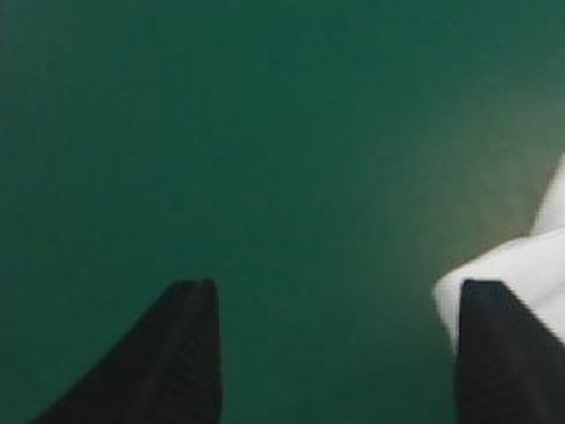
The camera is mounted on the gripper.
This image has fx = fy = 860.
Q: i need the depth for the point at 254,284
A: 30.5 centimeters.
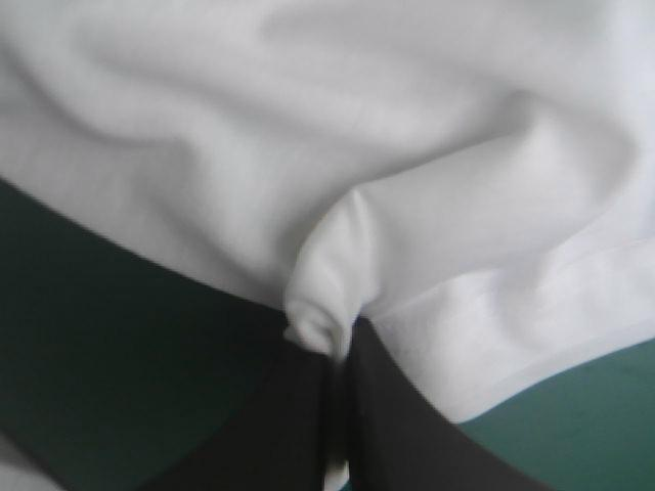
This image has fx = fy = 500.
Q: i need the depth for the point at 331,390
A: 10.6 centimeters.
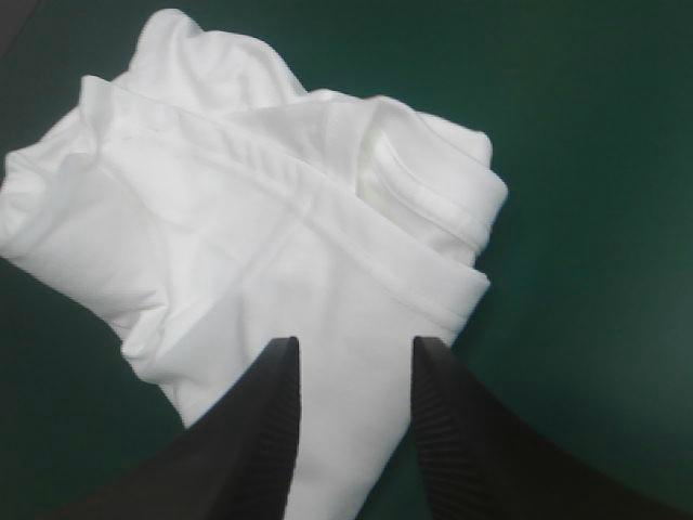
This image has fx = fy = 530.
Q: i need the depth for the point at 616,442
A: 17.3 centimeters.
